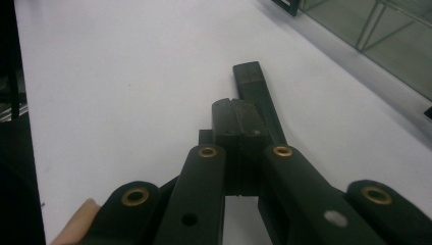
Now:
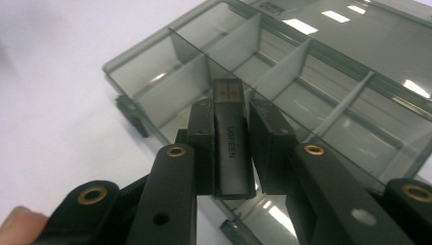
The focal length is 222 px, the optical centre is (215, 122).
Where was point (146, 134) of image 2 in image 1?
[295, 10]
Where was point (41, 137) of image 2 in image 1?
[162, 15]
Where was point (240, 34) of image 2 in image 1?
out of view
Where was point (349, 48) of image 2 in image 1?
out of view
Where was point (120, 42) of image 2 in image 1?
out of view
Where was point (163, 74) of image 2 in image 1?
out of view
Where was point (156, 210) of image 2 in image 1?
on the gripper
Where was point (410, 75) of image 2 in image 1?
out of view
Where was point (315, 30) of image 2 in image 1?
out of view
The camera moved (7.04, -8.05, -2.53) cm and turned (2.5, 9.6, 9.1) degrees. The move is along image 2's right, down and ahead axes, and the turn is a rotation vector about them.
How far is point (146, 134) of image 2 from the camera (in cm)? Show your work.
Match in image 1: (295, 10)
Lens distortion: small
Corrected for the turn = (295, 10) rotated by (-2.5, -9.6, -9.1) degrees = (237, 18)
Disparity in y = 18 − 134 = -116 px
Pixels from centre = 18 − 122 = -104 px
Depth = (focal length × move down − pixels from centre × move ahead) ÷ disparity = (222 × (-8.05) − (-104) × (-2.53)) ÷ (-116) = (-1787.1 − 263.12) ÷ (-116) = -2050.22 ÷ (-116) = 17.7 cm
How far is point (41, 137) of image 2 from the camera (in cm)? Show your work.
Match in image 1: (162, 15)
Lens distortion: small
Corrected for the turn = (162, 15) rotated by (-2.5, -9.6, -9.1) degrees = (106, 34)
Disparity in y = 34 − 137 = -103 px
Pixels from centre = 34 − 122 = -88 px
Depth = (focal length × move down − pixels from centre × move ahead) ÷ disparity = (222 × (-8.05) − (-88) × (-2.53)) ÷ (-103) = (-1787.1 − 222.64) ÷ (-103) = -2009.74 ÷ (-103) = 19.5 cm
